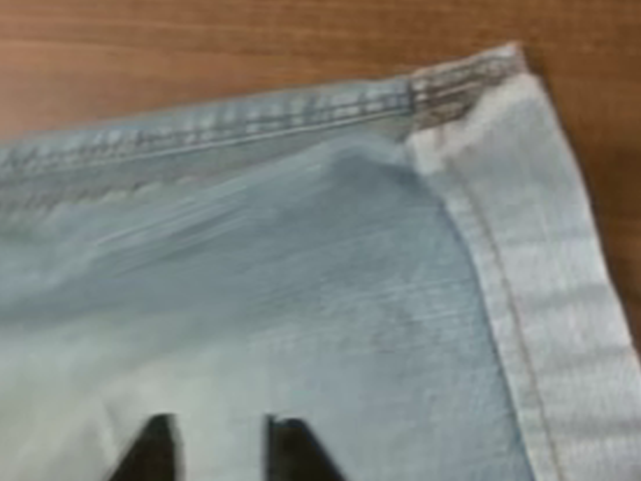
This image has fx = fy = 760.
<question>Give me the range from the camera to pixel [395, 217]. (in centimetres) Roughly is fine.</question>
<answer>25 centimeters</answer>
<question>What depth would a depth sensor at the camera report for pixel [240, 354]? (in centimetres) Roughly is fine.</question>
<answer>25 centimeters</answer>
<question>Say the depth of pixel [321, 177]. (in centimetres) Roughly is fine.</question>
<answer>25 centimeters</answer>
<question>How far off is pixel [340, 226] from whoever took this picture? (in centimetres) Roughly is fine.</question>
<answer>25 centimeters</answer>
